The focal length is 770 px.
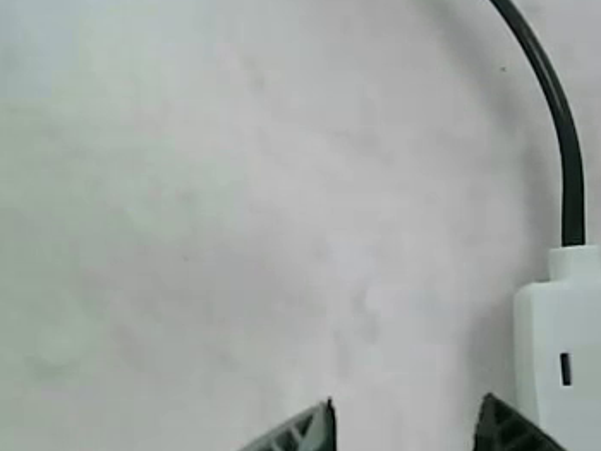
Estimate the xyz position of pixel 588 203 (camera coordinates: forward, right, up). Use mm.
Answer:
(172, 65, 5)

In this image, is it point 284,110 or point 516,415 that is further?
point 284,110

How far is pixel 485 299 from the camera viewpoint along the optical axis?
0.174 meters

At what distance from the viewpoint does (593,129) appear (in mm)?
173

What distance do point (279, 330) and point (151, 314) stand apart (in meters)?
0.031

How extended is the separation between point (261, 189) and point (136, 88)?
0.129 feet

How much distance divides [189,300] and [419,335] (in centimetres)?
5.5

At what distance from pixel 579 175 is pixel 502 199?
1.8 centimetres

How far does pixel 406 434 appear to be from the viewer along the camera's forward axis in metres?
0.175

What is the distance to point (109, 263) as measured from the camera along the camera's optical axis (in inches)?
7.56

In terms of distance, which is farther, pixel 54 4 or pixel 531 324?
pixel 54 4

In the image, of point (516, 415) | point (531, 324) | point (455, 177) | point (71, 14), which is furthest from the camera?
point (71, 14)

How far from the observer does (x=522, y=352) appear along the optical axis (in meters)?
0.160

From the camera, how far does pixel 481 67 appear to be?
180mm

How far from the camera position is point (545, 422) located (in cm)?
15.1

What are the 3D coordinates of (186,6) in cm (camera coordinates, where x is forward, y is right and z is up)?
(19.5, -2.7, 5.2)

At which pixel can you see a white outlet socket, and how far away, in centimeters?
(596, 391), 14.9 centimeters

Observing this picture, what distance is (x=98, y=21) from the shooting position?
19.8 centimetres
